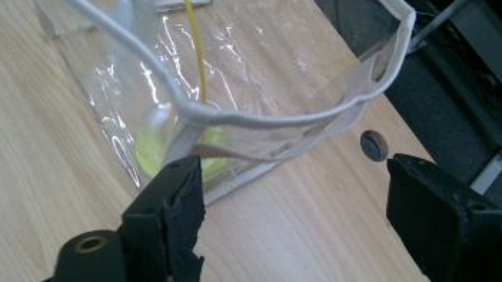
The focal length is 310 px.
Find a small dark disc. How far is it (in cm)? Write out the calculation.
Position in the image: (373, 145)
Edges: (374, 130), (374, 161)
Apparent span = 161 - 130 = 31 px
Real span ≈ 4.6 cm
Depth = focal length × real span / apparent span = 310 × 4.6 / 31 = 46.0 cm
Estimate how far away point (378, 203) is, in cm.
41.2
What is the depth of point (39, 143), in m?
0.29
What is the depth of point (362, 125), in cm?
45.2
